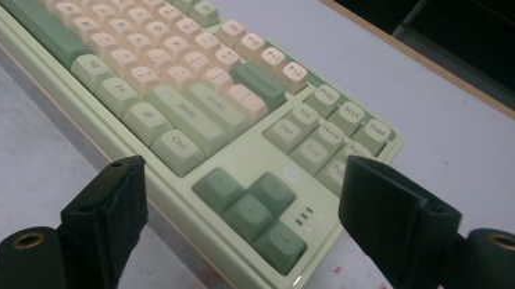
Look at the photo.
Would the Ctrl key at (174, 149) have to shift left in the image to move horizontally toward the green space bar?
yes
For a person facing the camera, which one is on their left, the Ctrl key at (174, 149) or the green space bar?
the Ctrl key
